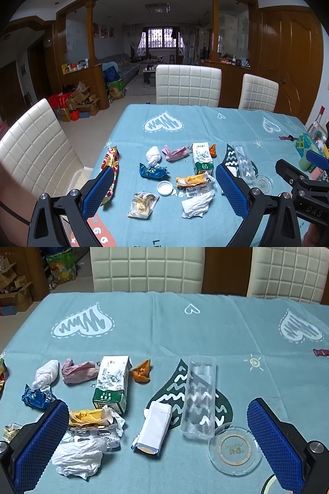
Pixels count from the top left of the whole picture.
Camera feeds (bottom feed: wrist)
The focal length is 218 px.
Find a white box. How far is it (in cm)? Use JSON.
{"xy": [155, 429], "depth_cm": 29.9}
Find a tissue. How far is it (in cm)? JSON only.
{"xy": [79, 457], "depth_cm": 24.9}
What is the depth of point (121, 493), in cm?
24.4
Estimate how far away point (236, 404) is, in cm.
35.8
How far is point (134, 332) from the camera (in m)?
0.516
